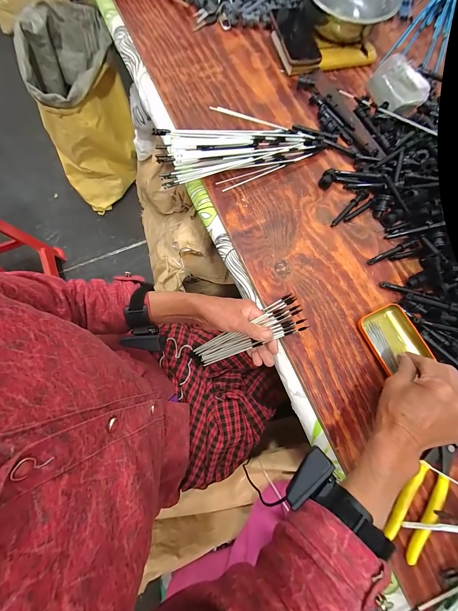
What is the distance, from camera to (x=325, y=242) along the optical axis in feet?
1.403

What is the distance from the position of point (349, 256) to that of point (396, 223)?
0.383ft

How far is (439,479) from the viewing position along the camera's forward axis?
1.086ft

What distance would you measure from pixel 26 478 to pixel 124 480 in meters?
0.084

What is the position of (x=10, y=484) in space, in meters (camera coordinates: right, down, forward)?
(-0.121, 0.099, 0.131)

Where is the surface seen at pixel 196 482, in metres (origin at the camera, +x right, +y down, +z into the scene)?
(-0.063, 0.348, 0.465)

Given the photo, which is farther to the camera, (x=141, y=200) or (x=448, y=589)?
(x=141, y=200)

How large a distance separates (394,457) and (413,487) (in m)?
0.118

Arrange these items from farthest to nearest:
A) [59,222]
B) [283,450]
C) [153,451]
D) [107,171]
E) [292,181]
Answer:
[59,222] → [107,171] → [283,450] → [292,181] → [153,451]

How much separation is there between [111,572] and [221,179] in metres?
0.516

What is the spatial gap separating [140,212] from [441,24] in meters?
1.259

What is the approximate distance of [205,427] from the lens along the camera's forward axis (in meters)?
0.478

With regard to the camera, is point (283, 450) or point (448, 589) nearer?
point (448, 589)

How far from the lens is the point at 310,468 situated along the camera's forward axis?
0.945 ft

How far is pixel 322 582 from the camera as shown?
217 millimetres

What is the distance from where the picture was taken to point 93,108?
36.87 inches

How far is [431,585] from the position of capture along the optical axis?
0.299 m

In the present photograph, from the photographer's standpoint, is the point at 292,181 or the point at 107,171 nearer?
the point at 292,181

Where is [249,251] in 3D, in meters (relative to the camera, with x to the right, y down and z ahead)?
(0.036, -0.095, 0.416)

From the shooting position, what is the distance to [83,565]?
14.5 cm

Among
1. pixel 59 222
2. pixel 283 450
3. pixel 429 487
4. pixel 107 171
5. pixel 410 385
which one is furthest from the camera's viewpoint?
pixel 59 222

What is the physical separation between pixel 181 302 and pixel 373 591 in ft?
1.204

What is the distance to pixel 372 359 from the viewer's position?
376mm
